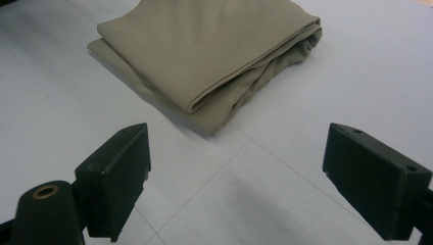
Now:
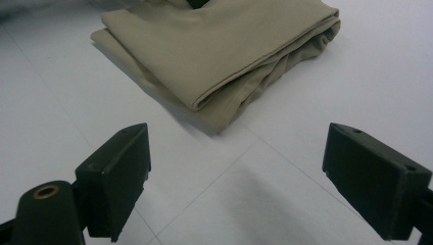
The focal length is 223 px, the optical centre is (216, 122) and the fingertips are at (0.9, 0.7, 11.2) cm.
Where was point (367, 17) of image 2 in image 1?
[346, 24]
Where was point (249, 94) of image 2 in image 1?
[240, 97]
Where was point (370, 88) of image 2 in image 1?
[351, 90]
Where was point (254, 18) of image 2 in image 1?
[243, 26]
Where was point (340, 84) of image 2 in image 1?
[324, 87]
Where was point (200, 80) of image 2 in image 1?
[194, 84]
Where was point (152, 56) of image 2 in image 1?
[148, 63]
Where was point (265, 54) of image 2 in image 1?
[253, 59]
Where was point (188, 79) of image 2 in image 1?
[183, 83]
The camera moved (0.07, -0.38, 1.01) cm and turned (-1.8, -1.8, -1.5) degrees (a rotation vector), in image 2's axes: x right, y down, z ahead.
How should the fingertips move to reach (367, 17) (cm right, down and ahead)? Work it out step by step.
In image 1: (346, 24)
Lens distortion: small
With the camera's turn undone = (346, 24) rotated by (1.8, 1.8, 1.5) degrees = (360, 17)
Disparity in x = 360 − 367 = -7 px, too small to triangulate
Depth by eye ≈ 24.0 cm
Right of the camera ≈ 16.5 cm
Down from the camera ≈ -11.4 cm
Offset = (right, down, depth) − fingertips = (16.5, -11.4, 24.0) − (0.9, 0.7, 11.2) = (15.6, -12.1, 12.8) cm
Between the fingers? no
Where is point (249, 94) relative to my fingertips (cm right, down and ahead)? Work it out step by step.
In image 1: (240, 97)
Lens distortion: small
With the camera's turn undone = (240, 97) rotated by (1.8, 1.8, 1.5) degrees = (248, 91)
Disparity in y = 91 − 94 = -3 px, too small to triangulate
Depth by eye ≈ 16.6 cm
Right of the camera = (x − centre x) × depth ÷ focal length = (249 − 216) × 16.6 ÷ 223 = 2.5 cm
Down from the camera = (y − centre y) × depth ÷ focal length = (94 − 122) × 16.6 ÷ 223 = -2.1 cm
Offset = (right, down, depth) − fingertips = (2.5, -2.1, 16.6) − (0.9, 0.7, 11.2) = (1.6, -2.8, 5.4) cm
Between the fingers? no
